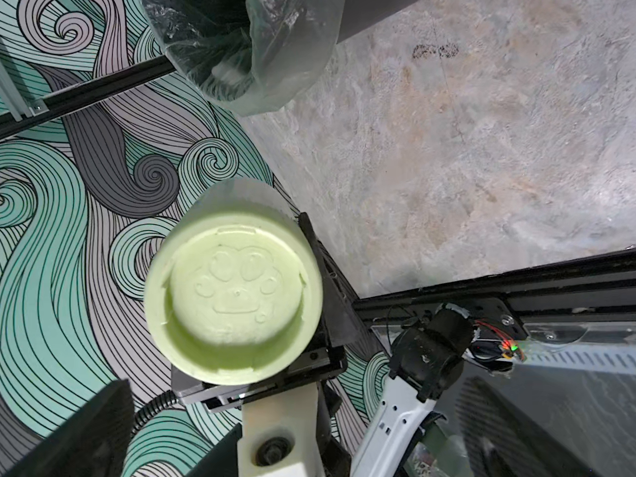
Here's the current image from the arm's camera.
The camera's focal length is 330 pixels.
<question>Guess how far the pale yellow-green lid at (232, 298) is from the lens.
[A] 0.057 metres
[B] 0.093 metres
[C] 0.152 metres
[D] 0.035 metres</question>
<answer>[C]</answer>
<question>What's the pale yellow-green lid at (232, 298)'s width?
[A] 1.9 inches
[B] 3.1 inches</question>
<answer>[B]</answer>
